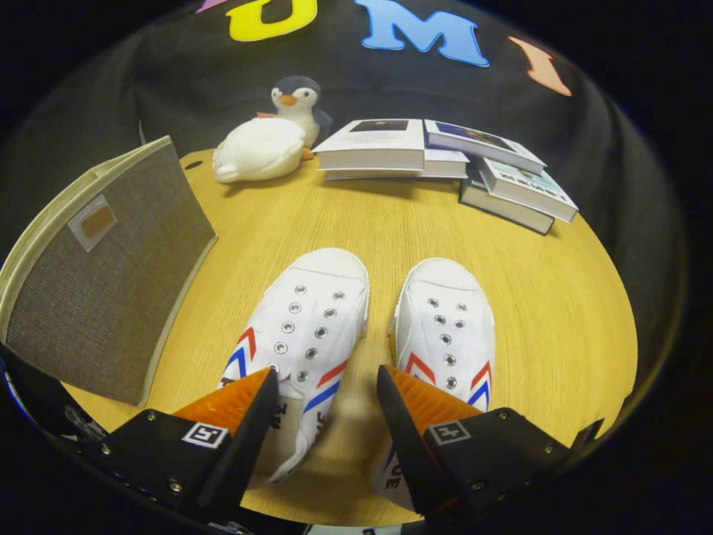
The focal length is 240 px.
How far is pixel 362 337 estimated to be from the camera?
0.21m

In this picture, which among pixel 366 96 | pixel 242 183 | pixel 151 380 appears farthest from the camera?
pixel 366 96

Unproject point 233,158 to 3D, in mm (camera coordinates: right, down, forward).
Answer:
(-198, -213, 332)

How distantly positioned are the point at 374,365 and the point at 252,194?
0.35 metres

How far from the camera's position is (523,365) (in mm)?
184

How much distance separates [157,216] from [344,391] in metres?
0.25

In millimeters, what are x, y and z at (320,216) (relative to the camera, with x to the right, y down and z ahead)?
(-48, -80, 323)

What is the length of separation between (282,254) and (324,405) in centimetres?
20.0

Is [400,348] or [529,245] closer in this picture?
[400,348]

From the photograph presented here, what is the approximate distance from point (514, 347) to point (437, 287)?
12.0 cm

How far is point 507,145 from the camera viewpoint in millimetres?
368

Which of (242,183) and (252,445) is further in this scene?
(242,183)

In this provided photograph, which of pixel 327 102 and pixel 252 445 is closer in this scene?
pixel 252 445

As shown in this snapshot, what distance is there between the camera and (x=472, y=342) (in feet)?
0.51

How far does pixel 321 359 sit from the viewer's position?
150mm

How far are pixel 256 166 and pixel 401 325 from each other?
35.0 centimetres

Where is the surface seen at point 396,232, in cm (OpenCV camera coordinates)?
(5.2, -5.1, 30.4)

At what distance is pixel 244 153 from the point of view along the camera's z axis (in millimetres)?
329

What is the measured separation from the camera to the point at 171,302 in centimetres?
20.6

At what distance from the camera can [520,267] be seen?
0.887ft

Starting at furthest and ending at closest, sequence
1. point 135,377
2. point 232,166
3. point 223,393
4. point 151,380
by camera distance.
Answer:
1. point 232,166
2. point 151,380
3. point 135,377
4. point 223,393

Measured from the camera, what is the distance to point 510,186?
0.29m

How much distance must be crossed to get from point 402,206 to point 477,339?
245 millimetres
